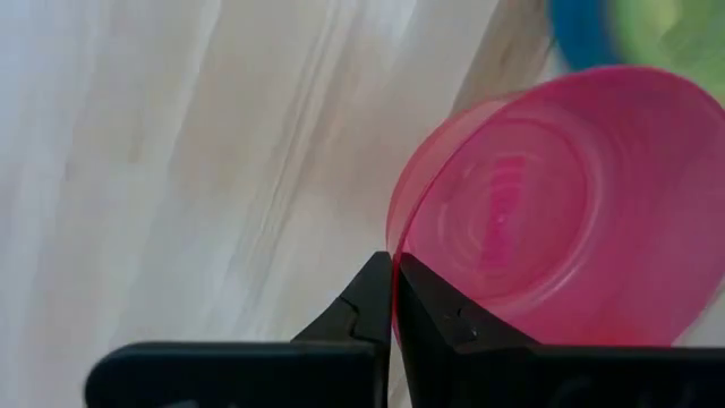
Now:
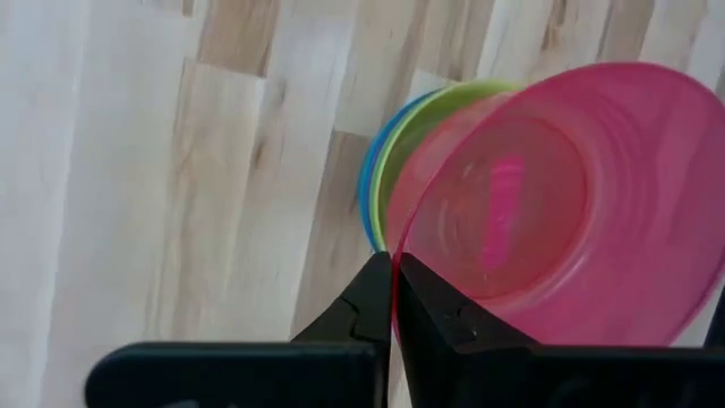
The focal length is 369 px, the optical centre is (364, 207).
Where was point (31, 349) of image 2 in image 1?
[187, 58]
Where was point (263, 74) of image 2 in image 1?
out of view
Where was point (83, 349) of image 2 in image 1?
[237, 77]
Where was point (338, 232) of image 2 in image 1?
[520, 25]
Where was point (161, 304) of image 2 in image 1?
[328, 48]
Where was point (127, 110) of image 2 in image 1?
out of view
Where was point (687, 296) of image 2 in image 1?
moved
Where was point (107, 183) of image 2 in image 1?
out of view
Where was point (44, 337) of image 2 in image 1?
[204, 47]
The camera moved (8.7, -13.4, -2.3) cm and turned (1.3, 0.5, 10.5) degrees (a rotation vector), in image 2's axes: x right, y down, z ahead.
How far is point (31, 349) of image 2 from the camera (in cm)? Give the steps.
In image 1: (187, 58)
Lens distortion: small
With the camera's turn undone = (187, 58) rotated by (-1.3, -0.5, -10.5) degrees = (161, 102)
Parallax in y = 102 - 349 = -247 px
Pixels from centre = 102 - 207 = -105 px
Depth = (focal length × move down - pixels from centre × move ahead) / parallax = (369 × (-13.4) - (-105) × (-2.3)) / (-247) = (-4944.6 - 241.5) / (-247) = -5186.1 / (-247) = 21.0 cm
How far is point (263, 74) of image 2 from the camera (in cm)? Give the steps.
In image 1: out of view, so can't triangulate
Depth ≈ 20.9 cm
